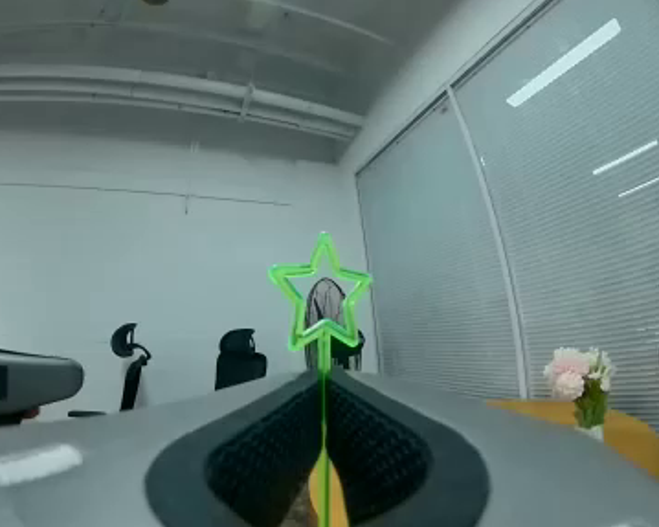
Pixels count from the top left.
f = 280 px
pixel (331, 180) z distance from camera ... 259 cm
distance camera to pixel (461, 213) ... 143 cm
camera depth of pixel (318, 26) ... 207 cm
true distance pixel (105, 237) to pixel (434, 158) ... 235 cm
pixel (105, 237) camera range ... 169 cm
camera range to pixel (101, 168) ... 175 cm
